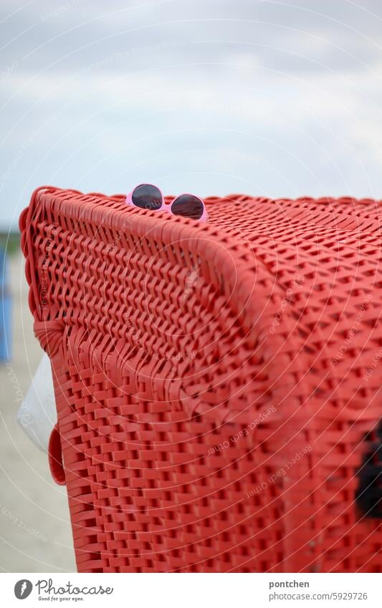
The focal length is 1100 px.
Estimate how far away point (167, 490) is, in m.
1.320
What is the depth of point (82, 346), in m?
1.474
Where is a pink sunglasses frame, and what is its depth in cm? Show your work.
Position in the image: (170, 205)
Edges: (127, 194), (206, 211)
Apparent size = sqrt((206 - 127)^2 + (211 - 194)^2) = 81 px
Real size: about 11.5 cm
Distance = focal length * real size / apparent size = 1100 * 11.5 / 81 = 156.2 cm
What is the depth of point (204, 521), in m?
1.277
